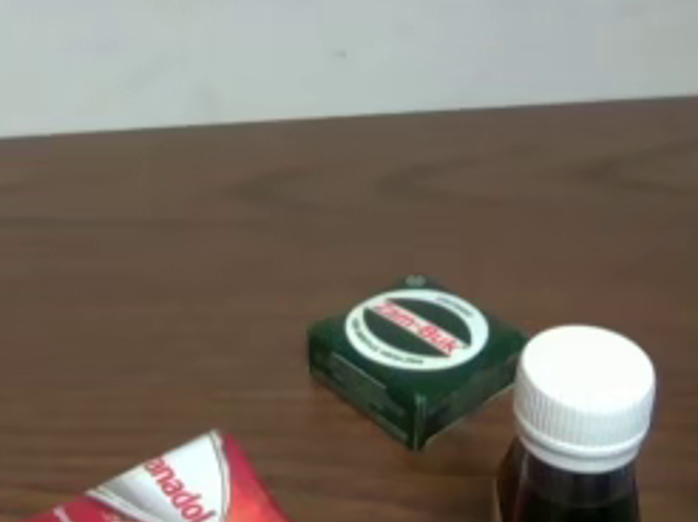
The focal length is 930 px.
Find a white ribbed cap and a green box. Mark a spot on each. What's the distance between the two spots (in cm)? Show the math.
White ribbed cap: at (583, 373), depth ≈ 20.7 cm
Green box: at (412, 353), depth ≈ 35.7 cm
Difference across the image ≈ 1.4 cm
Depth difference = 35.7 - 20.7 = 15.0 cm
Total distance = sqrt(difference across the image^2 + depth difference^2) = sqrt(1.4^2 + 15.0^2) = 15.1 cm
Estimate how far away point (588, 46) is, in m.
0.586
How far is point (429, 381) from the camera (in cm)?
34.5
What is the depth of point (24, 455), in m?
0.366
